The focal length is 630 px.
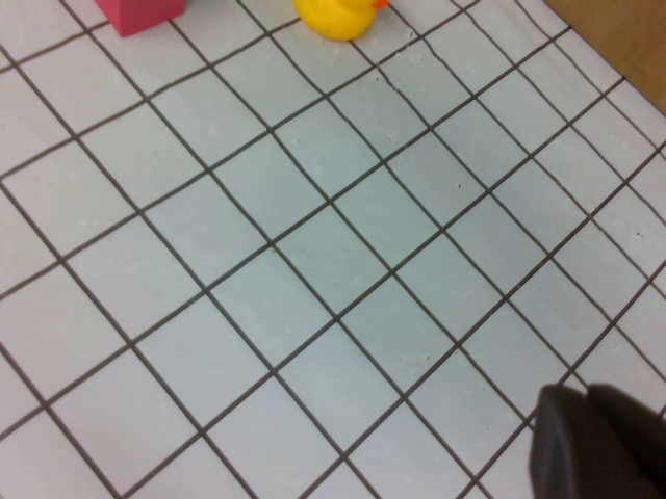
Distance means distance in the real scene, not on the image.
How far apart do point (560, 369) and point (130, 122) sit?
247mm

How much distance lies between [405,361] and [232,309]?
8.6 cm

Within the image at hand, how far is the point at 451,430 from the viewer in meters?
0.296

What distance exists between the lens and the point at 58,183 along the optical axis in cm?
28.8

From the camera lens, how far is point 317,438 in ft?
0.913

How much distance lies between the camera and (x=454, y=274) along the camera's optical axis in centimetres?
32.7

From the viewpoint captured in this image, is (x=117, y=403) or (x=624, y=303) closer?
(x=117, y=403)

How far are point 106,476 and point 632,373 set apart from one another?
26.1cm

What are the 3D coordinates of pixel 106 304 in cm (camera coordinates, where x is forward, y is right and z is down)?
(27.5, -9.7, 1.8)

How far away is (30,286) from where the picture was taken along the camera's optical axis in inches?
10.60

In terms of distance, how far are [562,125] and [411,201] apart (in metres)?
0.119

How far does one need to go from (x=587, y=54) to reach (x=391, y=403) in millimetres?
270

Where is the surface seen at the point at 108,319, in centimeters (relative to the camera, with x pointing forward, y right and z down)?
(27.3, -9.6, 2.4)

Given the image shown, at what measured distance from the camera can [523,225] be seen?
1.147ft

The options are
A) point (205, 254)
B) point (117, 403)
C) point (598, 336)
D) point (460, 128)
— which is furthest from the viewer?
point (460, 128)

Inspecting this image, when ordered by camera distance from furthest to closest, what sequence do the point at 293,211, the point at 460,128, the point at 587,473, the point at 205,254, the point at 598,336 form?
the point at 460,128, the point at 598,336, the point at 293,211, the point at 205,254, the point at 587,473

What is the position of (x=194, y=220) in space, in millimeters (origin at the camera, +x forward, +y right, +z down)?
(299, -65, -20)

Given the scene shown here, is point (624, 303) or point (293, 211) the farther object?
point (624, 303)

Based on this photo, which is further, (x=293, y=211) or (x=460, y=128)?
(x=460, y=128)

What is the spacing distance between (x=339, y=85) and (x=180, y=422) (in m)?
0.197

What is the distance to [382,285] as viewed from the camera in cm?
31.4

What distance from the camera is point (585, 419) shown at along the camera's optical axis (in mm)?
100

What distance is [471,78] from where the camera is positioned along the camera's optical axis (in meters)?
0.378
